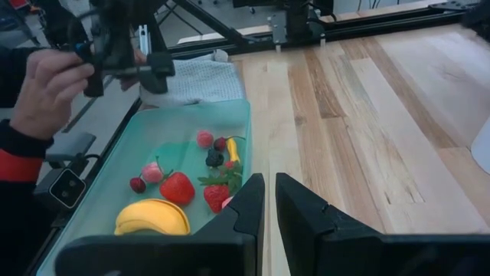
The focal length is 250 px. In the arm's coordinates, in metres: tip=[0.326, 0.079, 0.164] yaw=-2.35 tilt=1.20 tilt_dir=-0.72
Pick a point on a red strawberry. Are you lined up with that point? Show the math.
Red strawberry: pixel (217, 192)
Where the gripper would land, going straight down: below the picture
Gap right in the picture: about -0.057 m
Gap up in the picture: about 0.084 m
Picture right, in the arm's axes = (cos(yaw), sin(yaw)) = (cos(-2.35), sin(-2.35)) = (-0.703, -0.711)
Picture up, in the arm's axes = (-sin(yaw), cos(yaw)) = (0.711, -0.703)
Move = gap right * picture right + gap up * picture up = -0.057 * (-0.703, -0.711) + 0.084 * (0.711, -0.703) = (0.100, -0.019) m
Target = tip + move = (0.326, 0.079) + (0.100, -0.019) = (0.426, 0.060) m
Distance to move = sqrt(0.100^2 + (-0.019)^2) = 0.102 m
Lined up (within 0.02 m)? 0.102 >= 0.02, so no
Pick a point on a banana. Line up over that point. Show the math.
Banana: pixel (154, 214)
Where the gripper would land, going straight down: below the picture
Gap right in the picture: about -0.142 m
Gap up in the picture: about 0.089 m
Picture right, in the arm's axes = (cos(yaw), sin(yaw)) = (cos(-2.35), sin(-2.35)) = (-0.703, -0.711)
Picture up, in the arm's axes = (-sin(yaw), cos(yaw)) = (0.711, -0.703)
Move = gap right * picture right + gap up * picture up = -0.142 * (-0.703, -0.711) + 0.089 * (0.711, -0.703) = (0.163, 0.038) m
Target = tip + move = (0.326, 0.079) + (0.163, 0.038) = (0.489, 0.117) m
Distance to move = sqrt(0.163^2 + 0.038^2) = 0.167 m
Lined up already (within 0.02 m)? 0.167 >= 0.02, so no
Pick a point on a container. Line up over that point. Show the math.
Container: pixel (161, 131)
Where the gripper would land, going straight down: below the picture
Gap right in the picture: about -0.178 m
Gap up in the picture: about 0.249 m
Picture right, in the arm's axes = (cos(yaw), sin(yaw)) = (cos(-2.35), sin(-2.35)) = (-0.703, -0.711)
Picture up, in the arm's axes = (-sin(yaw), cos(yaw)) = (0.711, -0.703)
Move = gap right * picture right + gap up * picture up = -0.178 * (-0.703, -0.711) + 0.249 * (0.711, -0.703) = (0.302, -0.048) m
Target = tip + move = (0.326, 0.079) + (0.302, -0.048) = (0.628, 0.031) m
Distance to move = sqrt(0.302^2 + (-0.048)^2) = 0.306 m
Lined up already (within 0.02 m)? 0.306 >= 0.02, so no
